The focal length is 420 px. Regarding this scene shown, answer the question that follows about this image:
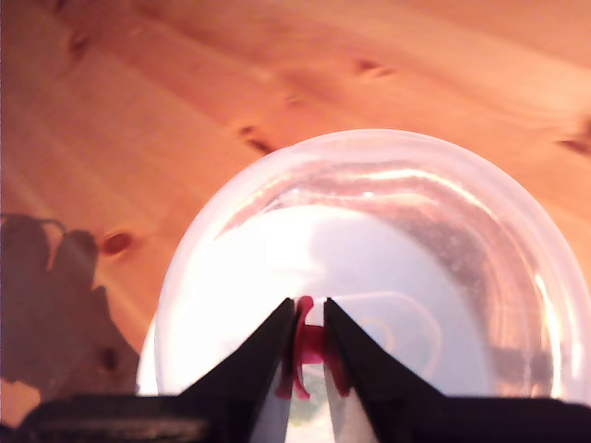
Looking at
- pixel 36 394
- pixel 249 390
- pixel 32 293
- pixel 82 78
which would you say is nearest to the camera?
pixel 249 390

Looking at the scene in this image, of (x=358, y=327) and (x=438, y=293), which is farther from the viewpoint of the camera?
(x=438, y=293)

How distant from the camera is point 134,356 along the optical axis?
29.0 centimetres

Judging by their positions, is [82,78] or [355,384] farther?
[82,78]

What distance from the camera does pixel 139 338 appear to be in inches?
11.51

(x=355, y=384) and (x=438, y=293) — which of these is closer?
(x=355, y=384)

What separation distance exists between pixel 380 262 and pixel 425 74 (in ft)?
0.444

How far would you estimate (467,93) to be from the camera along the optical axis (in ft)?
0.861

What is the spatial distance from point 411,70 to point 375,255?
13.5 centimetres

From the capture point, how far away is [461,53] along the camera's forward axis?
0.891ft

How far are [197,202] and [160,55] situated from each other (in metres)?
0.150

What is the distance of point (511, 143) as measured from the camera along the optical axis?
24.5 centimetres

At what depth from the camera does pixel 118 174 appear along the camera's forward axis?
0.344 meters

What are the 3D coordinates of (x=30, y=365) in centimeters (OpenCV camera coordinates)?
(-20.4, 10.9, 31.8)

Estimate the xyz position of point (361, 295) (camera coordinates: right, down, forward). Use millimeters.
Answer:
(32, 39, 221)

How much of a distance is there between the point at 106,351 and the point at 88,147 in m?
0.176

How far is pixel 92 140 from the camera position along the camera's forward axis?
1.200 feet

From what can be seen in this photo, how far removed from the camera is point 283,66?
1.043ft

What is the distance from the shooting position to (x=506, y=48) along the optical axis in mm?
262

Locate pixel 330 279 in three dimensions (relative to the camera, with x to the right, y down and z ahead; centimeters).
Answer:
(1.5, 3.1, 22.4)

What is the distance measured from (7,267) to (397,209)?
1.083ft

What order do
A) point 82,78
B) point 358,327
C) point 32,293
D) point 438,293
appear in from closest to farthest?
1. point 358,327
2. point 438,293
3. point 32,293
4. point 82,78

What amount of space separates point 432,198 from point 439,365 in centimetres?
8.7
